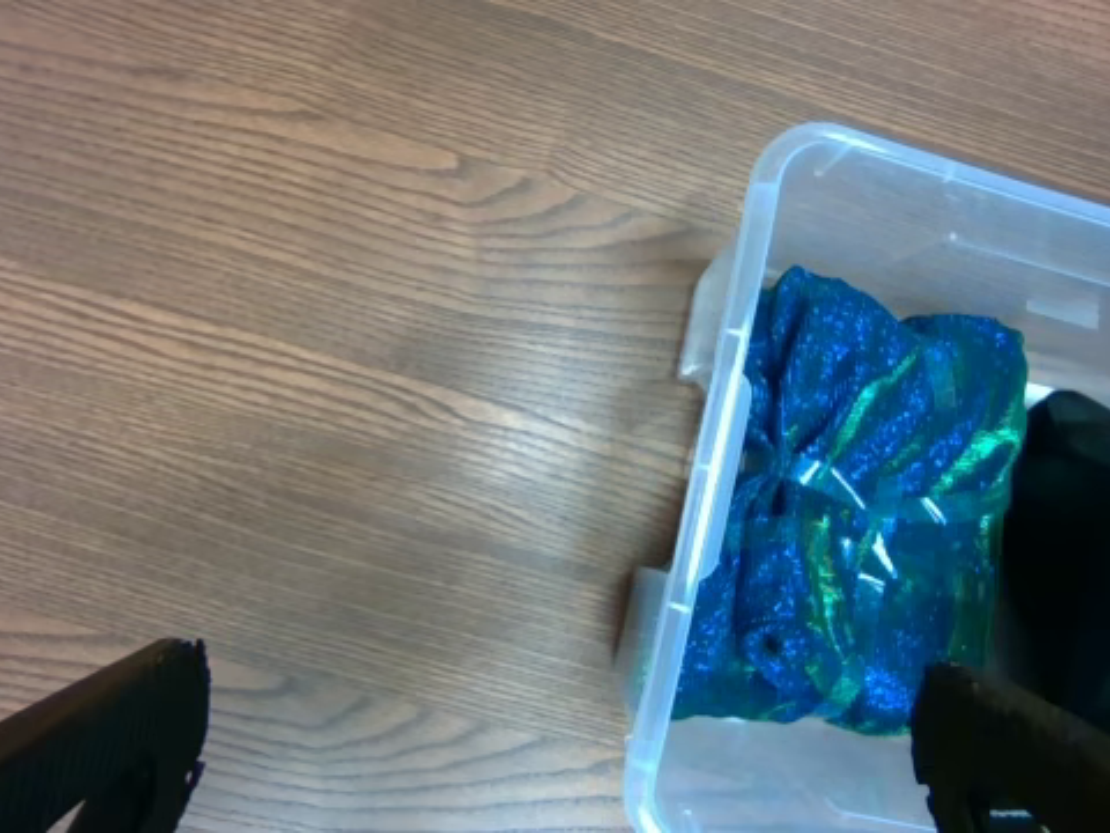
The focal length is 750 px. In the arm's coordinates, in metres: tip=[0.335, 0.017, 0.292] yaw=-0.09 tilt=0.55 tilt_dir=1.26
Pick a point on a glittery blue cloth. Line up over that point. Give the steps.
Glittery blue cloth: at (849, 588)
Spot straight below the gripper: (487, 525)
Gap right in the picture ≈ 0.158 m
Gap up in the picture ≈ -0.023 m
Picture right, in the arm's axes = (cos(yaw), sin(yaw)) = (cos(-0.09), sin(-0.09)) = (0.996, -0.090)
Picture up, in the arm's axes = (-sin(yaw), cos(yaw)) = (0.090, 0.996)
Move = gap right · picture right + gap up · picture up = 0.158 · (0.996, -0.090) + (-0.023) · (0.090, 0.996) = (0.155, -0.037) m
Goal = tip + move = (0.335, 0.017) + (0.155, -0.037) = (0.490, -0.020) m
Distance to move = √(0.155² + (-0.037)²) = 0.159 m
Lined up before moving (within 0.02 m)? 0.159 ≥ 0.02, so no
